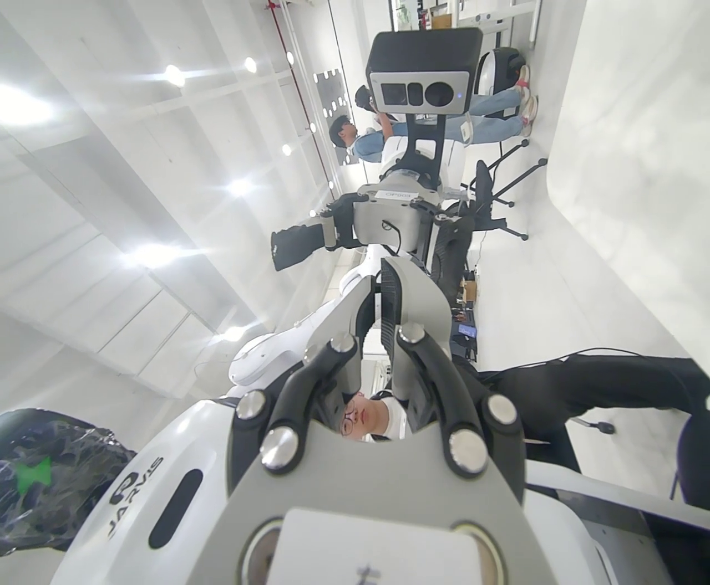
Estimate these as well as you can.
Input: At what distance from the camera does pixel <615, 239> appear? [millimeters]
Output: 219 millimeters
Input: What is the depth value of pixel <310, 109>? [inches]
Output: 205.1 inches
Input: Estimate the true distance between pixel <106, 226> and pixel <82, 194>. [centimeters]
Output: 33.3 centimeters
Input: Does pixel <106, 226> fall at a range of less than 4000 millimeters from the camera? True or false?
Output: True
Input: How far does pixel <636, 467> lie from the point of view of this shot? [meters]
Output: 1.080 meters
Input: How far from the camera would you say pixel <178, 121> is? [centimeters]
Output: 304.9 centimeters
